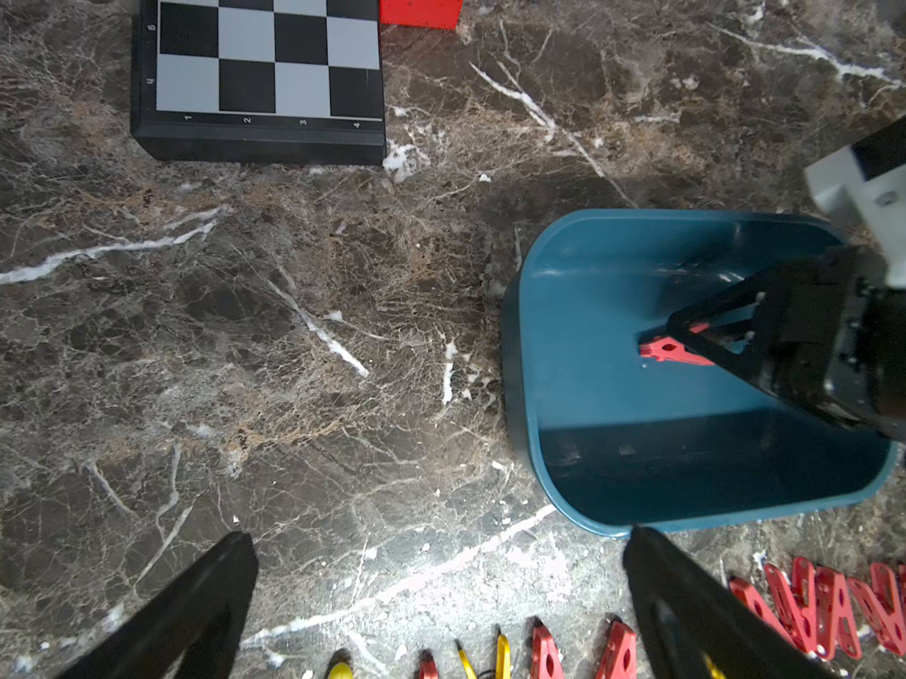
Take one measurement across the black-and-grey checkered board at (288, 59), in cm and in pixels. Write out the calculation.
Physical span ≈ 12.8 cm
Edge pixels: (157, 59), (379, 59)
Span in the image = 379 - 157 = 222 px
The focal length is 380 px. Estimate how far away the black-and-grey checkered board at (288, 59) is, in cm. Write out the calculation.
Distance from the camera = focal length × physical span / span in the image = 380 × 12.8 / 222 = 21.9 cm
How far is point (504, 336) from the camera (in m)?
0.239
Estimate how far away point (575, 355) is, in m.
0.270
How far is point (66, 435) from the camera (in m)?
0.213
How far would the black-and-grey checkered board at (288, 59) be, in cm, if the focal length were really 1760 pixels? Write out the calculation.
Distance from the camera = focal length × physical span / span in the image = 1760 × 12.8 / 222 = 101.5 cm
